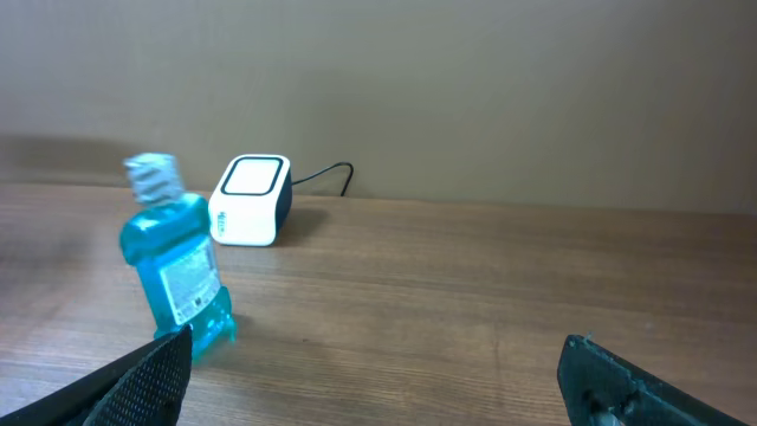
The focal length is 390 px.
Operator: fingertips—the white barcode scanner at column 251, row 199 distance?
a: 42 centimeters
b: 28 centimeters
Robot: a: 42 centimeters
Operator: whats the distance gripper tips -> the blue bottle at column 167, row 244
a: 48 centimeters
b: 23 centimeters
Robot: b: 23 centimeters
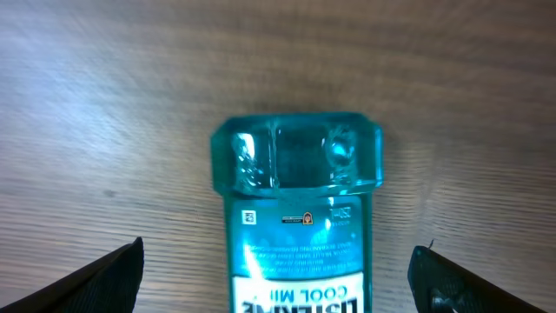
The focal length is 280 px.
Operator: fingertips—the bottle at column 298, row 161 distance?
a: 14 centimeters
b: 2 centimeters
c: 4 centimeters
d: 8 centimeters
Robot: c: 4 centimeters
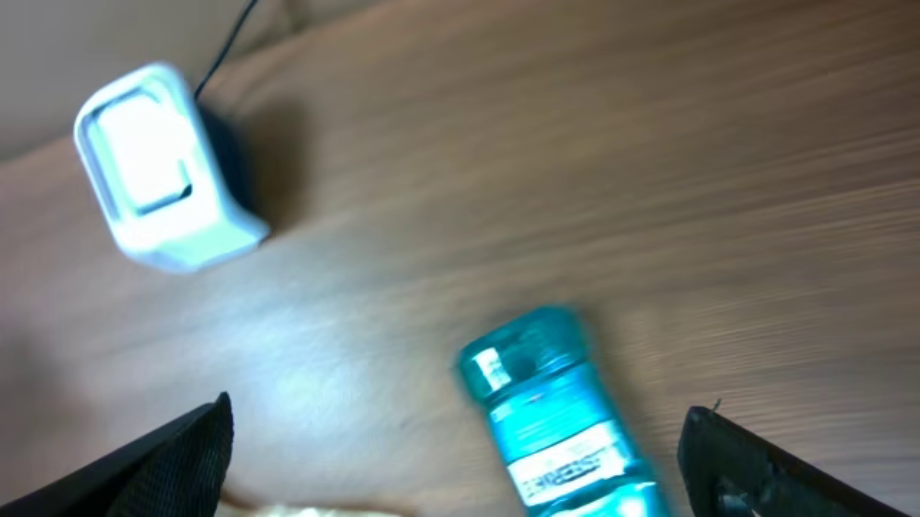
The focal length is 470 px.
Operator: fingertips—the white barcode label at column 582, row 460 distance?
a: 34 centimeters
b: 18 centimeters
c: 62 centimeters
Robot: b: 18 centimeters
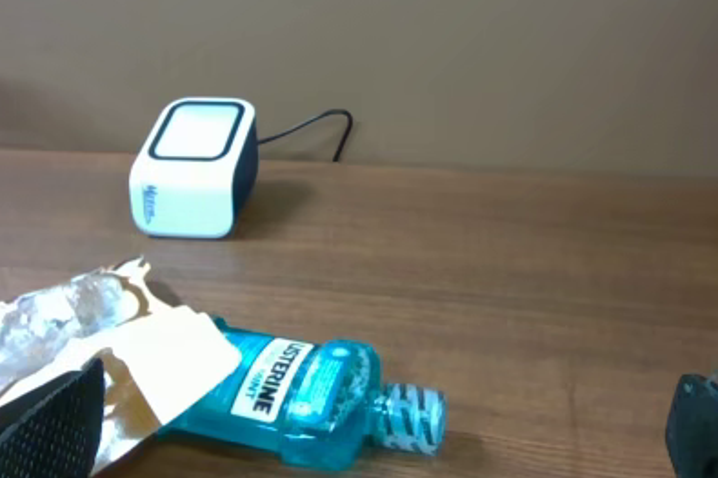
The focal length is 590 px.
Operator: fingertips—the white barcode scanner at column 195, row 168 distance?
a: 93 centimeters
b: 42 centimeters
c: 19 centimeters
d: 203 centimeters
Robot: b: 42 centimeters
